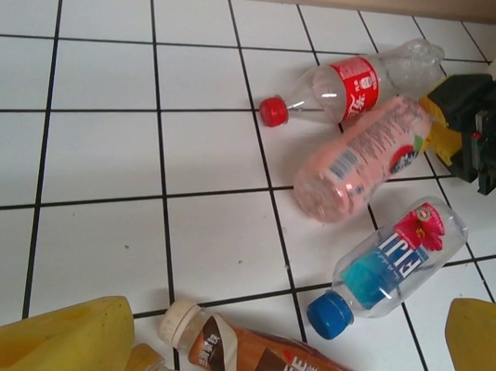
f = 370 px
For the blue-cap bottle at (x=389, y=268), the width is 5.5cm.
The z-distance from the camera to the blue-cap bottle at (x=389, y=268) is 28.4cm.
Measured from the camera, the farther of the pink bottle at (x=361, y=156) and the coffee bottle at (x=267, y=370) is the pink bottle.
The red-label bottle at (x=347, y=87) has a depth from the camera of 38.5cm.
